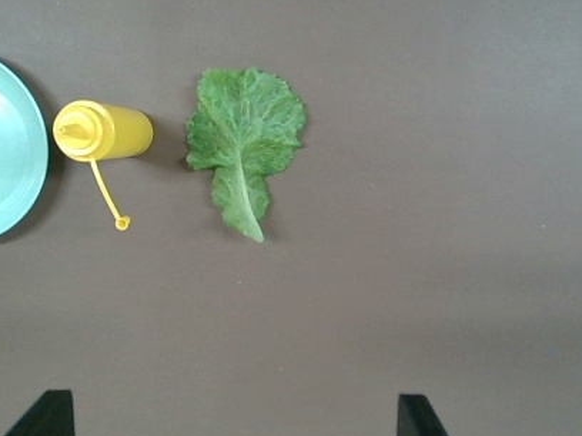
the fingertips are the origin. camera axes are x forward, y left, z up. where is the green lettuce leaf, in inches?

[14.9, 0.9, 5.3]

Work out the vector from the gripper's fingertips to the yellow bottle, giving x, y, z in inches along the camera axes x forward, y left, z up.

[9.9, 5.1, 4.6]

